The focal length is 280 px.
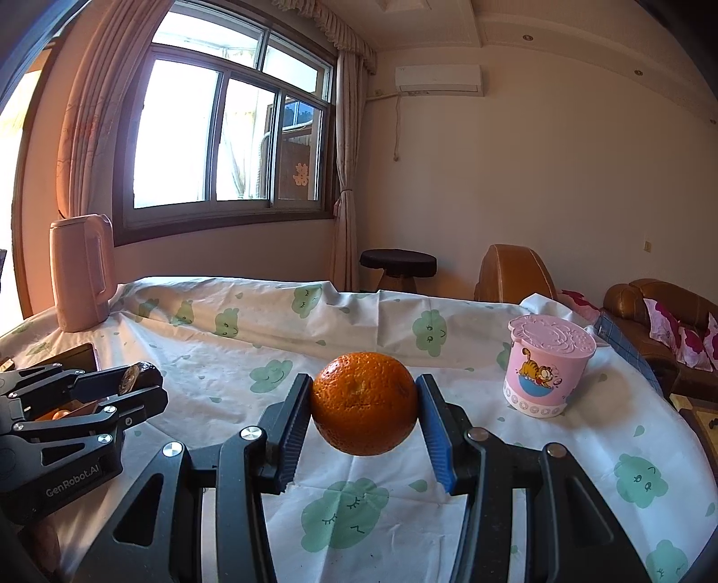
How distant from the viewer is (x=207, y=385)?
10.19 inches

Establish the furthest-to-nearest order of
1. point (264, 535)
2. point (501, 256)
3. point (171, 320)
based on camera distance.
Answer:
1. point (501, 256)
2. point (171, 320)
3. point (264, 535)

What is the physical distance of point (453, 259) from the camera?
228.7 cm

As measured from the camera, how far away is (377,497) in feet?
0.513

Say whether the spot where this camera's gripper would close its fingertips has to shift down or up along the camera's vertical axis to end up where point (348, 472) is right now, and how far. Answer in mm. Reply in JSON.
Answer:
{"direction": "down", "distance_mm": 83}

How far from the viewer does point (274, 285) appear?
1.332 feet

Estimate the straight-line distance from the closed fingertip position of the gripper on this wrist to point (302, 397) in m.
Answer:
0.037

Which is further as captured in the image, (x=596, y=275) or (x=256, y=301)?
(x=596, y=275)

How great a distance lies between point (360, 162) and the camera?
2320 mm

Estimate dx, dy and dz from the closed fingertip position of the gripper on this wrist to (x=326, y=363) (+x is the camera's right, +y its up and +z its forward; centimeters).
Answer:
(-4.3, -2.8, 19.1)

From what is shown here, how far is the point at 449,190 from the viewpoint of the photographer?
213.0 centimetres

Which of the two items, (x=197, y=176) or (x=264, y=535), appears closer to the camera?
(x=264, y=535)

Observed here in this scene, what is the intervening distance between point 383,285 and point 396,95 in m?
1.847

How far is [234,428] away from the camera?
0.209 m

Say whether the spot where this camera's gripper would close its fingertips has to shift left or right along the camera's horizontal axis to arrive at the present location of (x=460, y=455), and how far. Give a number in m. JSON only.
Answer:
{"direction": "right", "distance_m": 0.028}

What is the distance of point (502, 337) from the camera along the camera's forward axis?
33.5 centimetres

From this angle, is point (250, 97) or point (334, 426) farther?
point (250, 97)

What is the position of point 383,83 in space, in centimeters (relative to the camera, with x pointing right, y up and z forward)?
(21.0, 218.8, 200.5)

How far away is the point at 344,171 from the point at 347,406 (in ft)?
7.721

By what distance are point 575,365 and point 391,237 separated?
2385mm

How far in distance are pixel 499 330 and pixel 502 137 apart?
2.283 m

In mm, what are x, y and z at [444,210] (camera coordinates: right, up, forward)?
(710, 852, 2203)

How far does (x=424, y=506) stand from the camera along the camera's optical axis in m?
0.150

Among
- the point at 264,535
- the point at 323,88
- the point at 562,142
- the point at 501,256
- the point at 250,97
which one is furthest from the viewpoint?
the point at 323,88

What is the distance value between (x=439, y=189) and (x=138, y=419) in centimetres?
246.1

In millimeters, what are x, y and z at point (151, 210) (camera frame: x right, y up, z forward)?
(-1026, 481, 982)

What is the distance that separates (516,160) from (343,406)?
2473 millimetres
